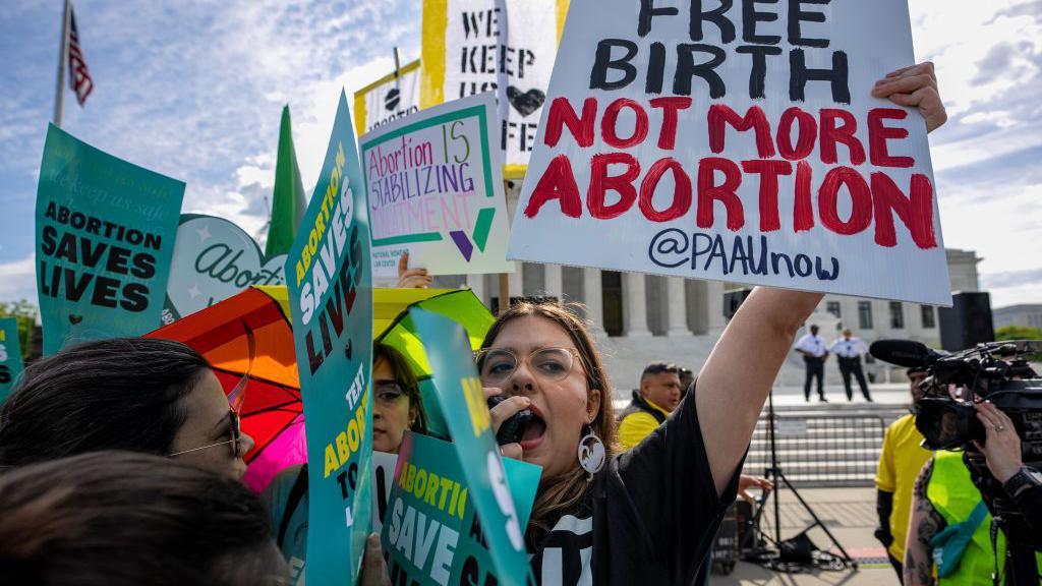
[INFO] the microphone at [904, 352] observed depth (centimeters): 232
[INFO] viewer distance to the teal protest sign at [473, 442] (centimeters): 108
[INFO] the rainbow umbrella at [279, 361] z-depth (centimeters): 219
